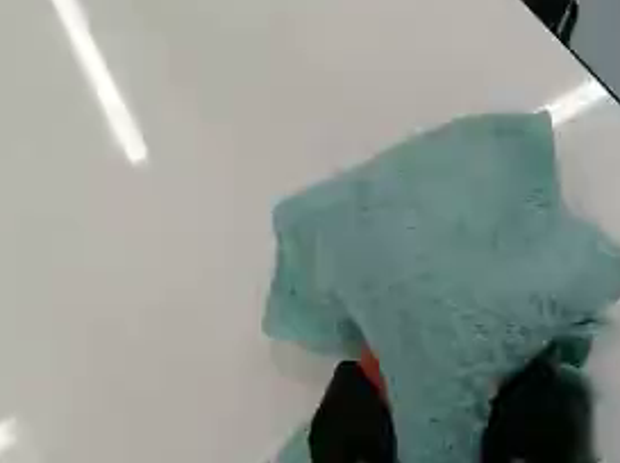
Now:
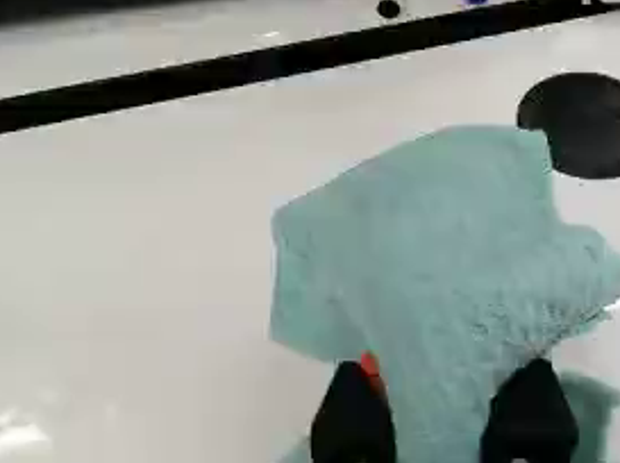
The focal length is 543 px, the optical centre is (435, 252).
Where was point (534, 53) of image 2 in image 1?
out of view
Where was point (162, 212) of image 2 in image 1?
out of view
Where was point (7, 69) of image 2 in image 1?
out of view
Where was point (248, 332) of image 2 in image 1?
out of view
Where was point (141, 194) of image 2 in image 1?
out of view
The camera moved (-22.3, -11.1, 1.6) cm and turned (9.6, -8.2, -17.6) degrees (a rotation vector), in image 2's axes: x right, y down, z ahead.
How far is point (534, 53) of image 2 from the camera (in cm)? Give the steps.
Same point in image 1: out of view, so can't triangulate
Depth by eye ≈ 37.9 cm
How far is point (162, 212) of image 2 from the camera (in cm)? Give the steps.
Same point in image 1: out of view, so can't triangulate
Depth by eye ≈ 31.8 cm
